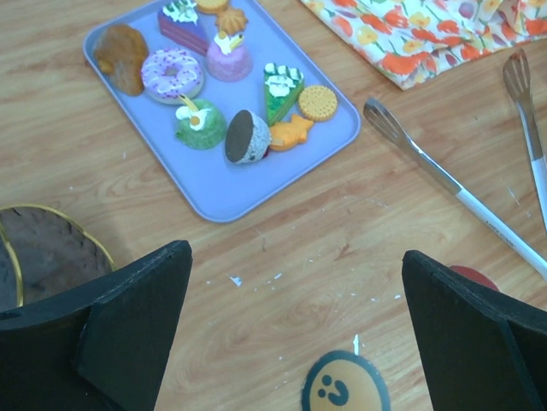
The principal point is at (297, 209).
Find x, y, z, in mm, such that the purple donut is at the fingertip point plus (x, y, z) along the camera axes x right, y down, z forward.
(-144, -176, 273)

